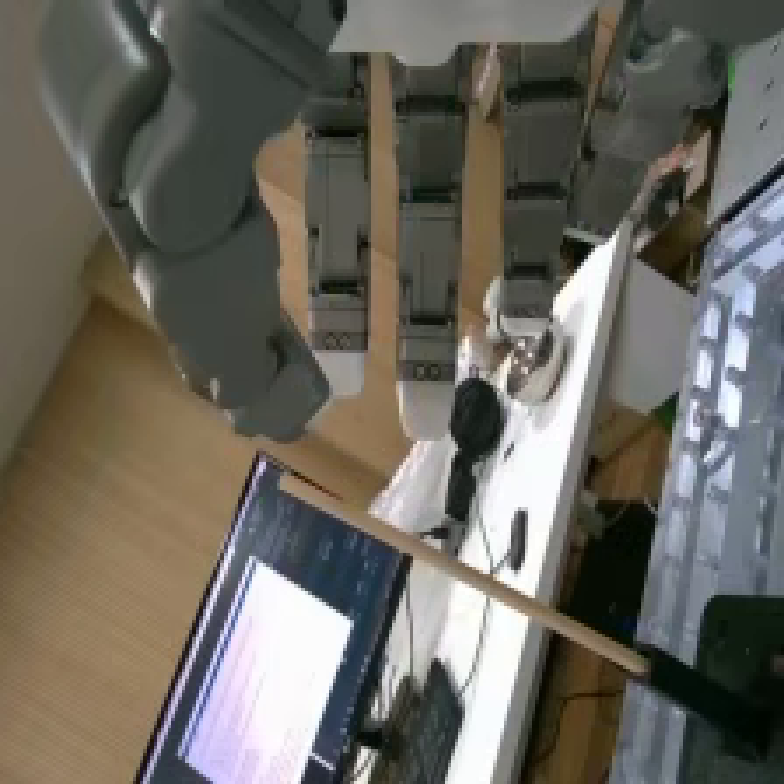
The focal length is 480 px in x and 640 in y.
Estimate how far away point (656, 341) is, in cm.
63.4
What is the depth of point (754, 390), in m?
0.231
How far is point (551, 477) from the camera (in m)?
0.586
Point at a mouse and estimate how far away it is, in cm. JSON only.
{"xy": [519, 544], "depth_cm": 59.6}
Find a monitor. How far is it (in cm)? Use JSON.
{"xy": [278, 673], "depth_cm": 82.4}
